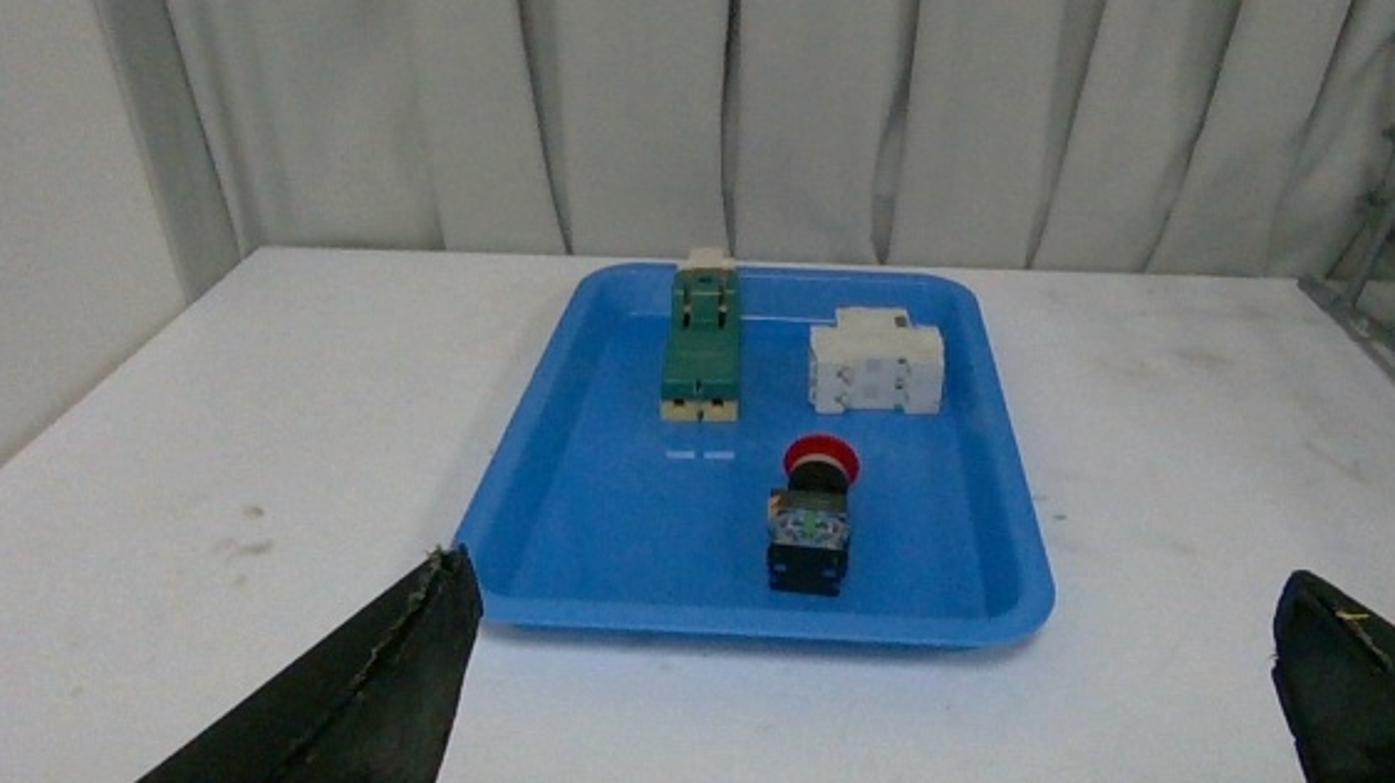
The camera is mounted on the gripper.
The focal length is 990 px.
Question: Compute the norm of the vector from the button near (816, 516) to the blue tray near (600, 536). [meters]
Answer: 0.110

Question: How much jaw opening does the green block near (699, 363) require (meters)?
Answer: 0.043

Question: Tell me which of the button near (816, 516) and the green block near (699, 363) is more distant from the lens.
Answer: green block

